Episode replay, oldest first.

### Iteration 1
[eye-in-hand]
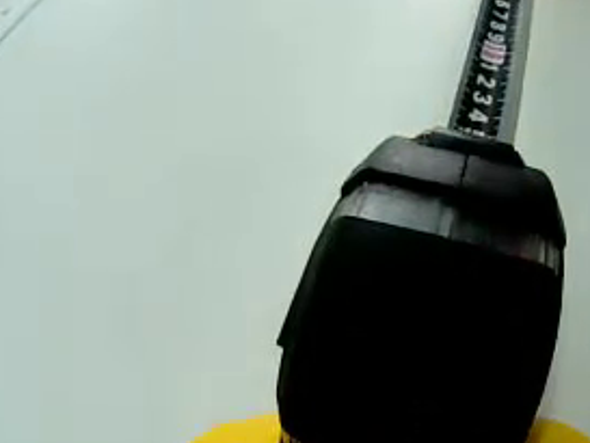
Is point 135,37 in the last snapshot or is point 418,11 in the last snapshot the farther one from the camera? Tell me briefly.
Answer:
Looks like point 135,37 in the last snapshot.
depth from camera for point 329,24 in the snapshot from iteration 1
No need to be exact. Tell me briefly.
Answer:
I'd estimate 0.23 m.

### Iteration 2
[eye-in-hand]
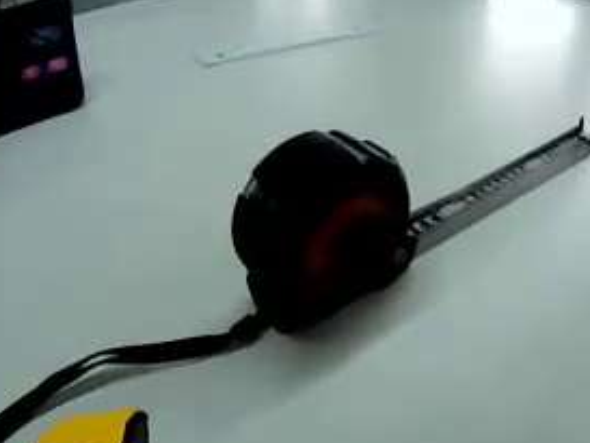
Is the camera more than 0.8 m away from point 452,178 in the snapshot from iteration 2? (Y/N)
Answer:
N
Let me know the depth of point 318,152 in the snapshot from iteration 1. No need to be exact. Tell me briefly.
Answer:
That's 0.19 m.

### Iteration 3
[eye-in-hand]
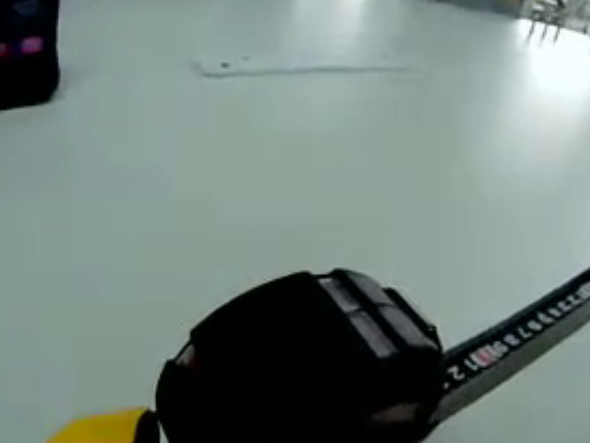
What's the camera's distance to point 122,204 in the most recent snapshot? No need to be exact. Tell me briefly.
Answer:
It's roughly 0.28 m from the lens.

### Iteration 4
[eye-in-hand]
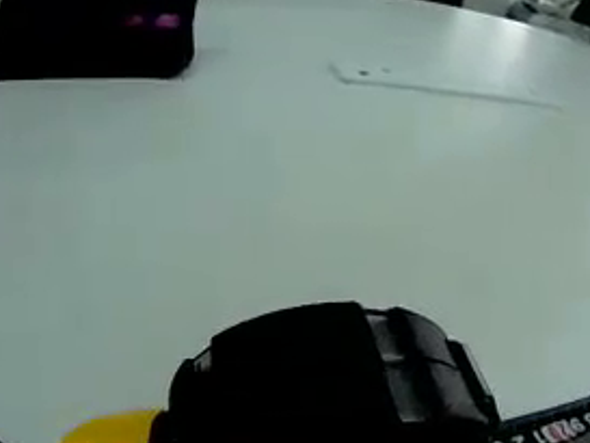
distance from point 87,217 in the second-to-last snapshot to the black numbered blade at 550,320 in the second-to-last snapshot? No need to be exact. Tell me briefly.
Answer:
I get 0.27 m.
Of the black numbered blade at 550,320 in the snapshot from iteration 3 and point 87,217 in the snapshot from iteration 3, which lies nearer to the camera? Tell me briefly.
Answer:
That would be the black numbered blade at 550,320 in the snapshot from iteration 3.
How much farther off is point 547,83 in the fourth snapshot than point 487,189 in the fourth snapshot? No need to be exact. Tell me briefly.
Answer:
That's about 0.28 m.
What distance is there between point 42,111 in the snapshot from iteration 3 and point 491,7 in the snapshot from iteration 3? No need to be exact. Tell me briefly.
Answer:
1.44 m
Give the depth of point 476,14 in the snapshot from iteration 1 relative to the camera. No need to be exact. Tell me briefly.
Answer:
0.22 m from the camera.
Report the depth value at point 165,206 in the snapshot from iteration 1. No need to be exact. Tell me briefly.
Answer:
The depth is 0.19 m.
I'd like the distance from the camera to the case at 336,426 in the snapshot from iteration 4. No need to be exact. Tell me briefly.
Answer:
Approximately 0.08 m.
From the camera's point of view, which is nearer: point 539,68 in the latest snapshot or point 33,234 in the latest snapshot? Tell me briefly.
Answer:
Point 33,234 in the latest snapshot is the nearer one.
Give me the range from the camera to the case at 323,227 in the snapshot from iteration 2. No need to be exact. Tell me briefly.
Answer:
I'd estimate 0.19 m.
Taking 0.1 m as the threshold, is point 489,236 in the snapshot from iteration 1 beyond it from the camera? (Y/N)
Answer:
N
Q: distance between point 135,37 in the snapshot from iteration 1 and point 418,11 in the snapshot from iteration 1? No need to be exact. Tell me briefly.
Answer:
~0.17 m
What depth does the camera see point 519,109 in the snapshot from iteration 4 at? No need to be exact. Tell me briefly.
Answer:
It's about 0.47 m away.
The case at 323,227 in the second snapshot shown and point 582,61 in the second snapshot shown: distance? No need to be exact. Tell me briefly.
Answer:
My estimate is 0.67 m.
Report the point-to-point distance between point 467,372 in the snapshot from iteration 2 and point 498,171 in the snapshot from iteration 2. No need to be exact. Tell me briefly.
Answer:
The distance is about 0.18 m.
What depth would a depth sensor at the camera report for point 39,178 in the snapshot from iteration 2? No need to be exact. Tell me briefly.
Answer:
Depth: 0.36 m.
